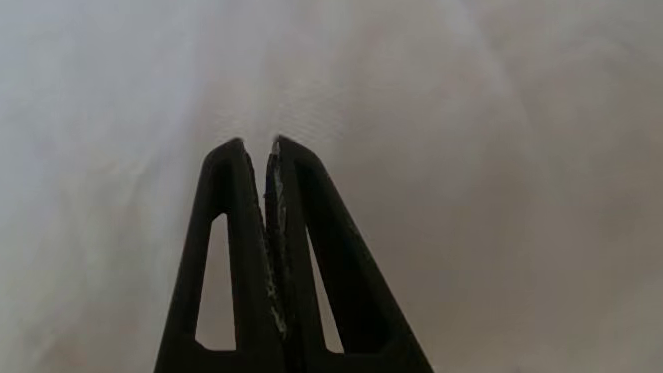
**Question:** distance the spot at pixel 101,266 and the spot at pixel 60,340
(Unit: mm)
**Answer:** Approx. 22 mm.

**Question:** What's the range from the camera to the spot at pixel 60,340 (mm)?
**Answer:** Approx. 153 mm.

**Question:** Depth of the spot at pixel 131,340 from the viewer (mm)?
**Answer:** Approx. 156 mm.

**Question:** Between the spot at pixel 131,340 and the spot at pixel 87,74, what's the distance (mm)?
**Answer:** Approx. 68 mm.

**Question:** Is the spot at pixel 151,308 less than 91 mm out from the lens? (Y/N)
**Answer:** N.

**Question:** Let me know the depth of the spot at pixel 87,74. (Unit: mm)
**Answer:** Approx. 155 mm.

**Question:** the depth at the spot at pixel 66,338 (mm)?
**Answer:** Approx. 153 mm.

